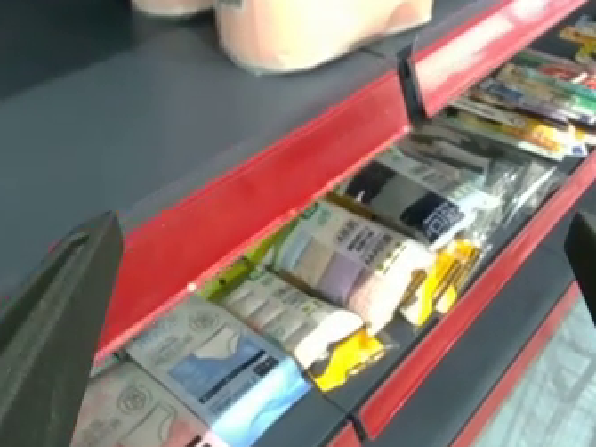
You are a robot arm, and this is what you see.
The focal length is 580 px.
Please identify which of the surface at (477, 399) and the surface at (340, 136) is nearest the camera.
the surface at (340, 136)
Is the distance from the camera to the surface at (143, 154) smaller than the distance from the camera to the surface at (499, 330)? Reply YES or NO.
YES
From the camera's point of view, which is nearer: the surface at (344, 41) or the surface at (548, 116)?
the surface at (344, 41)
